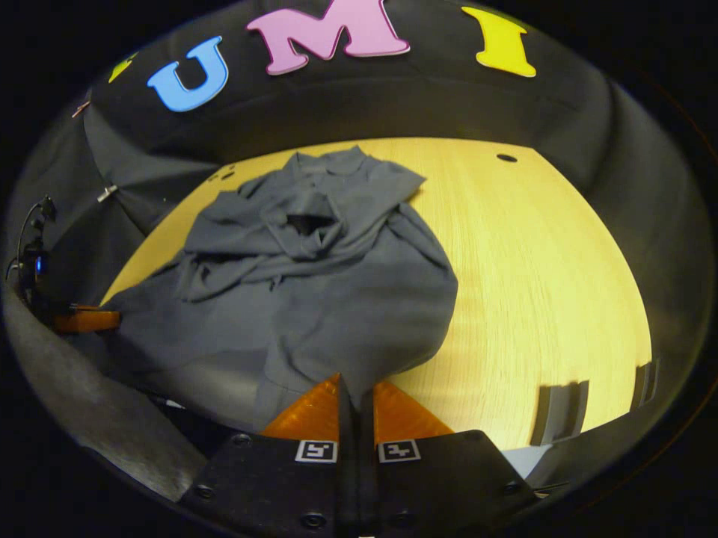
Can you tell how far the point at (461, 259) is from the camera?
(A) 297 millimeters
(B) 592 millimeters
(A)
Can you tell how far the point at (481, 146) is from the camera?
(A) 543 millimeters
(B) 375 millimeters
(A)
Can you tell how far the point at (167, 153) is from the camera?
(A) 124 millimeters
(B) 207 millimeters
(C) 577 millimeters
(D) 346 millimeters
(C)
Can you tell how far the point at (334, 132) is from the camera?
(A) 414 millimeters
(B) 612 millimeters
(B)
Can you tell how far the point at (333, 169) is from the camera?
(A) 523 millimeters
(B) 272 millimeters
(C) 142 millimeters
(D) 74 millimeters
(A)
